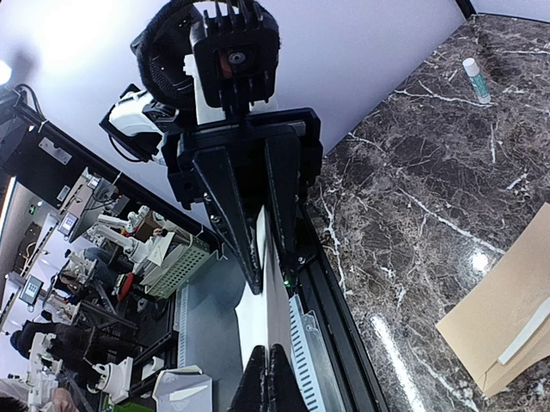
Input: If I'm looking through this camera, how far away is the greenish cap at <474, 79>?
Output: approximately 38.1 cm
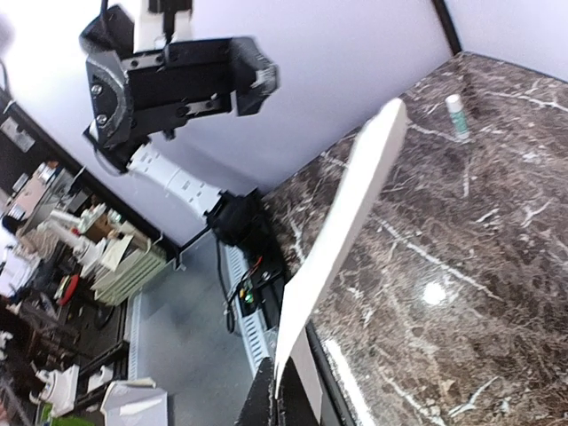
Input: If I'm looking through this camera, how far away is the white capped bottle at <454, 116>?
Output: approximately 46.4 cm
